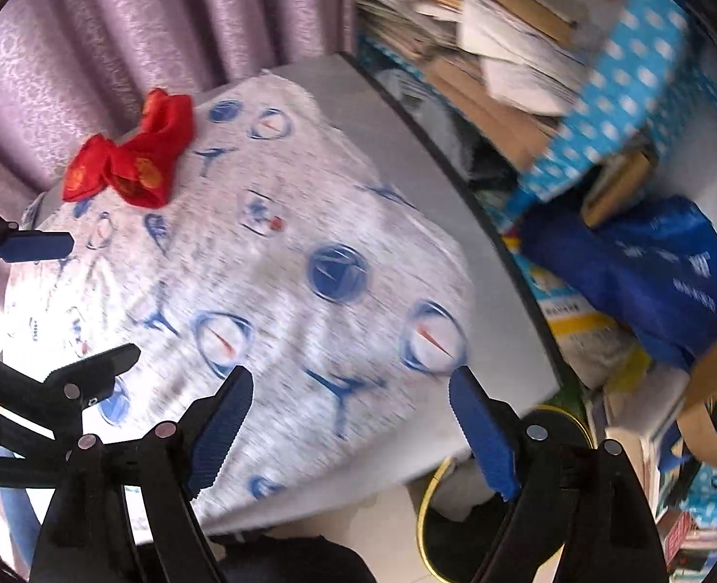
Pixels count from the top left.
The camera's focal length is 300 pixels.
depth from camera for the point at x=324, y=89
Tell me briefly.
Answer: In camera coordinates, the point at x=324, y=89 has a depth of 26.6cm.
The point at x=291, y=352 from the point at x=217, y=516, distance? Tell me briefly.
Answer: A straight line from the point at x=291, y=352 to the point at x=217, y=516 would be 12.0cm long.
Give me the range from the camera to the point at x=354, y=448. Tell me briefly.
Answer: In camera coordinates, the point at x=354, y=448 has a depth of 15.2cm.
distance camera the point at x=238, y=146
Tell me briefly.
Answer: In camera coordinates, the point at x=238, y=146 has a depth of 22.7cm.
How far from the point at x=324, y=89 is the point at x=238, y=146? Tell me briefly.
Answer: The point at x=324, y=89 lies at a distance from the point at x=238, y=146 of about 11.8cm.
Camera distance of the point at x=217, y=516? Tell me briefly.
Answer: The point at x=217, y=516 is at a depth of 13.1cm.
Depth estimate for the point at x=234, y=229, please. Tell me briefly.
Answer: The z-distance from the camera to the point at x=234, y=229 is 20.0cm.
